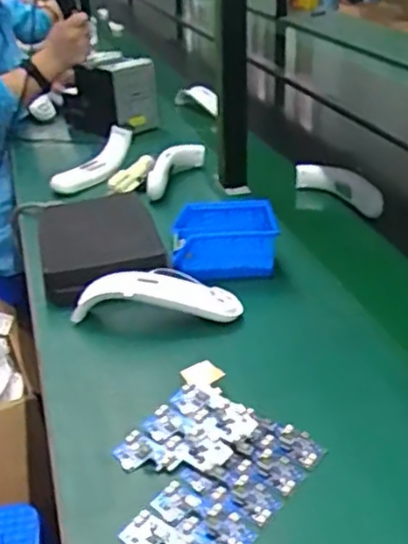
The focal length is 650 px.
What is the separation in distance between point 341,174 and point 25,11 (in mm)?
1046

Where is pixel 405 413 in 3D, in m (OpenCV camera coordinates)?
(0.188, 0.131, 0.585)

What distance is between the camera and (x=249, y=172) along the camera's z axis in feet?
3.881

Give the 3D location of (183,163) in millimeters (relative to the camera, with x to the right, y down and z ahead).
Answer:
(-36, -198, 1215)

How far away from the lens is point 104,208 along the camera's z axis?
1.099 metres

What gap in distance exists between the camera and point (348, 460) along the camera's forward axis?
1.845 ft

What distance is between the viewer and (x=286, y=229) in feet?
3.906

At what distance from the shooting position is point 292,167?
1194 mm

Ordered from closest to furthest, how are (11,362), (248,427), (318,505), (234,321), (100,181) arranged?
(318,505) → (248,427) → (234,321) → (100,181) → (11,362)

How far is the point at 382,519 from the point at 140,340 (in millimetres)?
372

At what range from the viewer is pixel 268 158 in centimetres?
117.9

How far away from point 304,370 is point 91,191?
666 mm

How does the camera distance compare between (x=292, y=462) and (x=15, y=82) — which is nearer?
(x=292, y=462)

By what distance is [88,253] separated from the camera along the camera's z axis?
1161mm

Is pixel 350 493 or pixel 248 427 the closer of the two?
pixel 350 493

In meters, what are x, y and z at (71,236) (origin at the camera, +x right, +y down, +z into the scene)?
(-0.223, -0.058, 1.126)

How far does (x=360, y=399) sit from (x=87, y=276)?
14.75 inches

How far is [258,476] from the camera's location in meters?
0.551

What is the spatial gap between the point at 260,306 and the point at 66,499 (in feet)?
1.162

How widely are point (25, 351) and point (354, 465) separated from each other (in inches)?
39.06

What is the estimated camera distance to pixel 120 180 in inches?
45.31

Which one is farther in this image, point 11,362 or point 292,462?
point 11,362

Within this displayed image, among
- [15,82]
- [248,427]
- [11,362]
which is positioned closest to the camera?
[248,427]
